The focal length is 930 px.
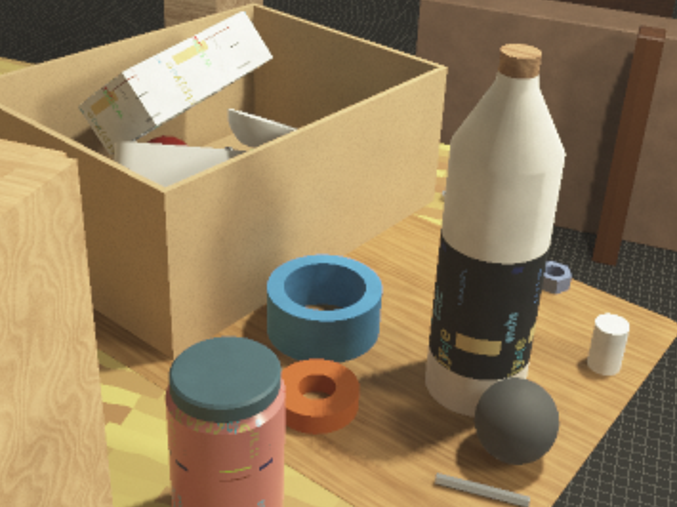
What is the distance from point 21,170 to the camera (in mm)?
271

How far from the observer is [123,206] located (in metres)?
0.800

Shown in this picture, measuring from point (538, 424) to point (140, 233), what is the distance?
1.188 feet

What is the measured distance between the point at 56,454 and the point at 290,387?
487mm

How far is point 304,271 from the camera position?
0.894 metres

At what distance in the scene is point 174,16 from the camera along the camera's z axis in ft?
7.046

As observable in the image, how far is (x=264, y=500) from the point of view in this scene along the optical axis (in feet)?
2.139

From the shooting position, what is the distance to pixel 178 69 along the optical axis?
0.952 metres

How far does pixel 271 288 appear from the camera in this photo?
857mm

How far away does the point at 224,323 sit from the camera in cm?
87.9

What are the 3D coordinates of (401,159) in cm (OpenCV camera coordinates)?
(6.9, -10.3, 101.1)

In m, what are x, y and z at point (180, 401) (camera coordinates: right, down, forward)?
(-0.100, 0.093, 0.608)

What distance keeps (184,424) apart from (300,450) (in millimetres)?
168

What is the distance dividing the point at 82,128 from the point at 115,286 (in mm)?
256
